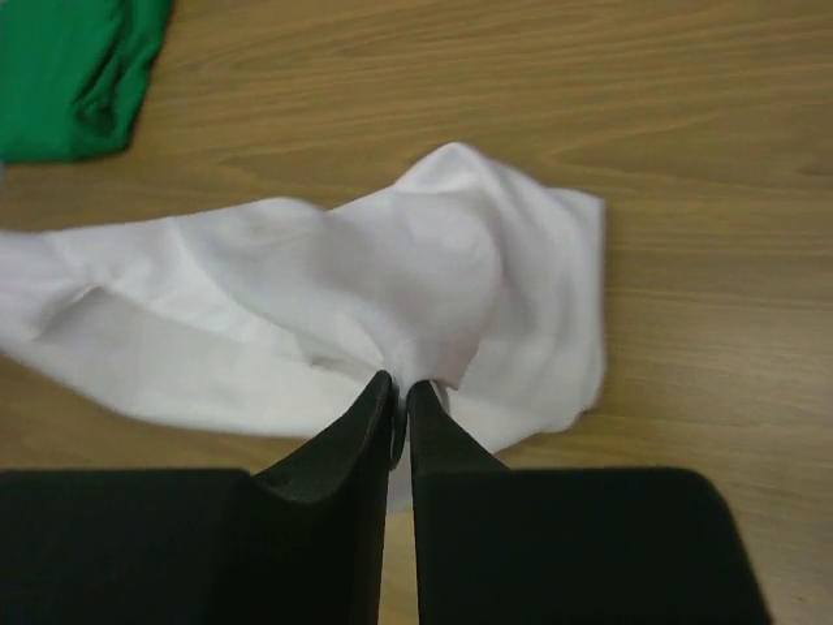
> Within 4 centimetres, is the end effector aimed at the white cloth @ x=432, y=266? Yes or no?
No.
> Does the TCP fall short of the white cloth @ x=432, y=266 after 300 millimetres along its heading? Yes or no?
No.
